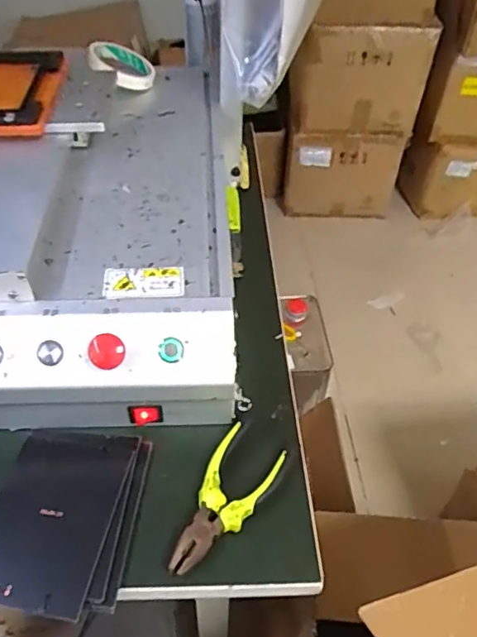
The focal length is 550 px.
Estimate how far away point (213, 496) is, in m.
0.45
